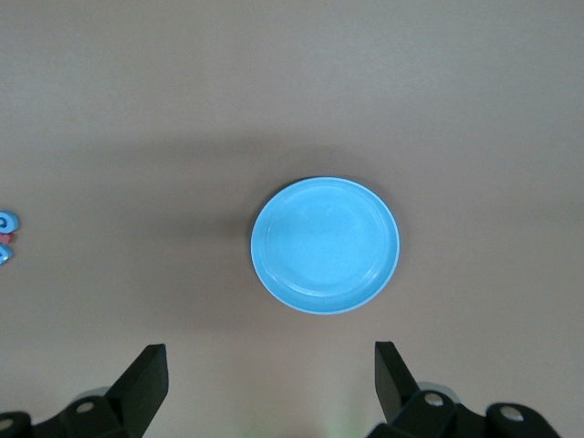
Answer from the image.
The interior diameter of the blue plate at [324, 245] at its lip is 18.6 cm.
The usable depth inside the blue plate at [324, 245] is 1.9 cm.
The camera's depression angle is 72°.
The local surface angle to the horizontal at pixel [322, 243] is 1°.
